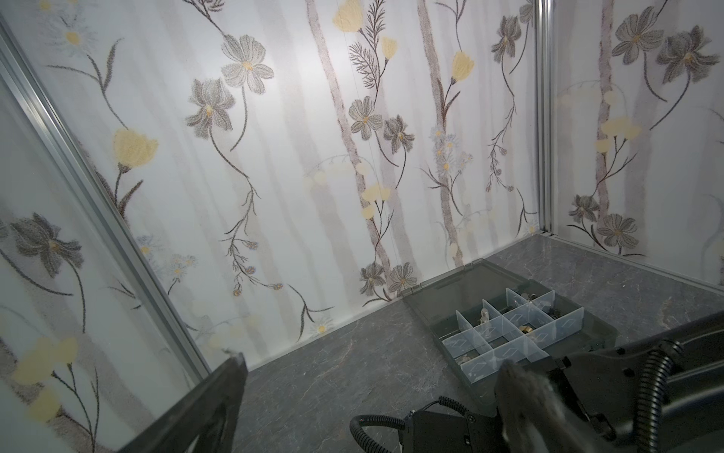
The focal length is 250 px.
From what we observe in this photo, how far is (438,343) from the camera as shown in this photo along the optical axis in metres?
0.56

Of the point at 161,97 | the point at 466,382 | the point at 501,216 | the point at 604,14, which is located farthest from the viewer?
the point at 501,216

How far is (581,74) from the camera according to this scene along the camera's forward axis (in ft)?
2.38

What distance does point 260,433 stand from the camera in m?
0.52

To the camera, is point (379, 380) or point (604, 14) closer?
point (379, 380)

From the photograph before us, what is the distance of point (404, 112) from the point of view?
715 mm

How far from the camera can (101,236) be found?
1.658 ft

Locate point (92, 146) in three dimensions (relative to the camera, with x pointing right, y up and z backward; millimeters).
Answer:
(-552, 143, -498)

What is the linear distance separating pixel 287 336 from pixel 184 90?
2.063ft

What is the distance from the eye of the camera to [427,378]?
534mm

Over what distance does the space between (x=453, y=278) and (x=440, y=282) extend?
0.04 m

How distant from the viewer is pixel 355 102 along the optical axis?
0.66 m

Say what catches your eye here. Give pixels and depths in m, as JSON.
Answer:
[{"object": "silver screw", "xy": [483, 315], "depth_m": 0.592}]

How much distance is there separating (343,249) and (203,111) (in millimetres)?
459

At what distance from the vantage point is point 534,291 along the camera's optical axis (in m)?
0.63

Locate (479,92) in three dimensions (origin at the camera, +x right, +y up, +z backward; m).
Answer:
(0.335, 0.378, -0.777)

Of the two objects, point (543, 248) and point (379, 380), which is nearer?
point (379, 380)

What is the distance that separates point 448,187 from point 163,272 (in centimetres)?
80.9
